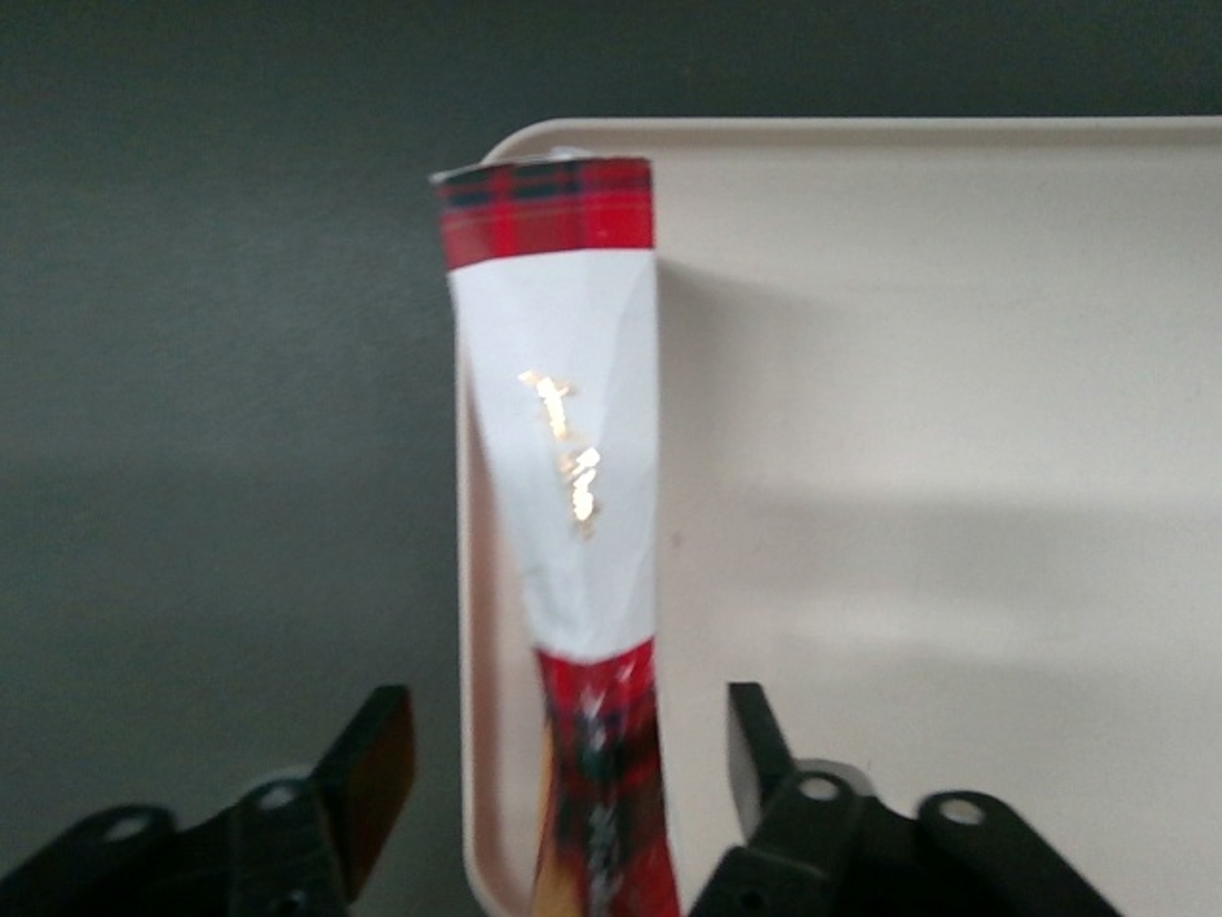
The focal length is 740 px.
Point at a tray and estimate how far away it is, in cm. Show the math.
Pixel: (940, 520)
Edge pixels: (855, 123), (855, 765)
Size in the image = 765 - 123 = 642 px
True size ≈ 21.0 cm
Distance = focal length · true size / size in the image = 740 · 21.0 / 642 = 24.2 cm
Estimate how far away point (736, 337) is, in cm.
24.0
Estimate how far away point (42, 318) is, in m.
0.245
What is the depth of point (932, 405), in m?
0.241
